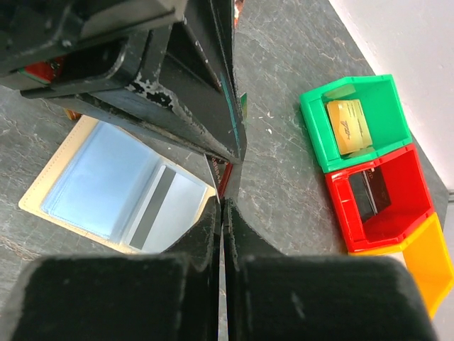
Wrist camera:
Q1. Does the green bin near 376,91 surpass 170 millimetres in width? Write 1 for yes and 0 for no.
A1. 0

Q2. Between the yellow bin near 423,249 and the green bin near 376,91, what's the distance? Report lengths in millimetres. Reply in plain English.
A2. Around 283 millimetres, point to point.

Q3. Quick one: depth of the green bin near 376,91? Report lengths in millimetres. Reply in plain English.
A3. Roughly 475 millimetres.

